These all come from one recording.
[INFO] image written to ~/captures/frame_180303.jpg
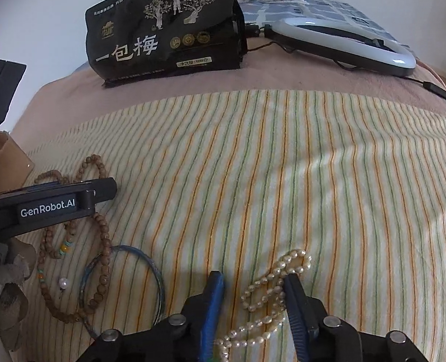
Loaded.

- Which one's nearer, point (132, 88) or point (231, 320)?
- point (231, 320)
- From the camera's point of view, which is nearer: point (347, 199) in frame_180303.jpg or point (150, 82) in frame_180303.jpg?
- point (347, 199) in frame_180303.jpg
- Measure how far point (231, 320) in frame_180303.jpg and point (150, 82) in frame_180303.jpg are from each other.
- 299 millimeters
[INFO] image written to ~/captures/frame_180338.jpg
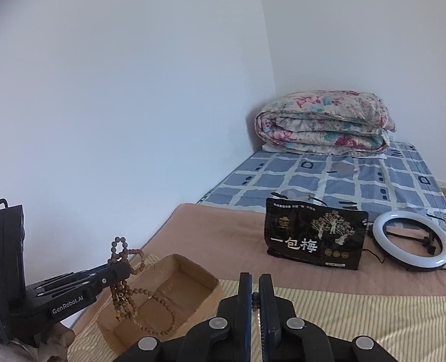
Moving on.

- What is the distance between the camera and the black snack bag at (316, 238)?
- 455 millimeters
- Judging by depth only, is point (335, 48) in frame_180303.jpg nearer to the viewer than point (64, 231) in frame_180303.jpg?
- no
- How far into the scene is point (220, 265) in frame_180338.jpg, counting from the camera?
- 534 millimeters
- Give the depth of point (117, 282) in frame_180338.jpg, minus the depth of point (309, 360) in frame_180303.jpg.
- 153 millimeters
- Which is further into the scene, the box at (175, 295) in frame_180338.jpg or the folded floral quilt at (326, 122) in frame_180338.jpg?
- the folded floral quilt
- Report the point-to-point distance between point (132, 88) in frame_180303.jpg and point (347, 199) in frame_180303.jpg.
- 300 millimeters
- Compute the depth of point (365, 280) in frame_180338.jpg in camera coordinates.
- 385 millimeters
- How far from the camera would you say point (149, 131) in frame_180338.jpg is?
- 684 millimeters
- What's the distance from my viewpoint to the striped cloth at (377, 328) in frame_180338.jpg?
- 275 millimeters
